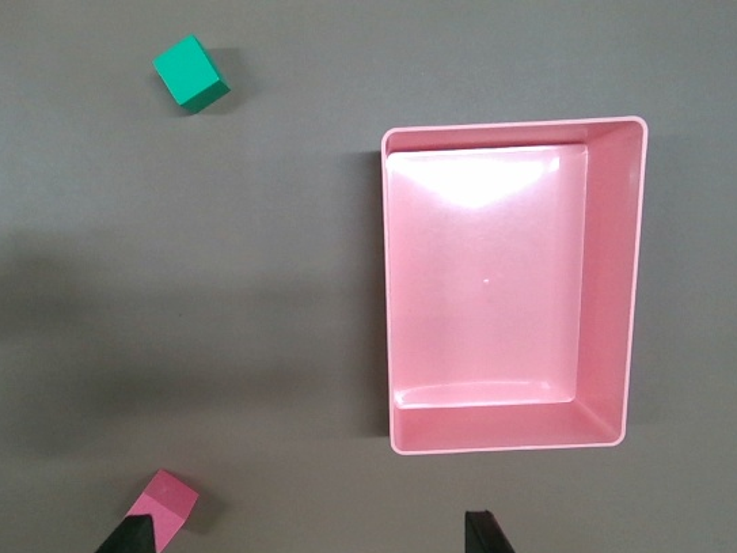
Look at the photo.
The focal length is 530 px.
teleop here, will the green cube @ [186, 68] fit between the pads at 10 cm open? yes
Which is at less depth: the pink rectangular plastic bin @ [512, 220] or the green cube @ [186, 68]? the green cube
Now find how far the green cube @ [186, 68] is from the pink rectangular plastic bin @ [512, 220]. about 37.2 cm
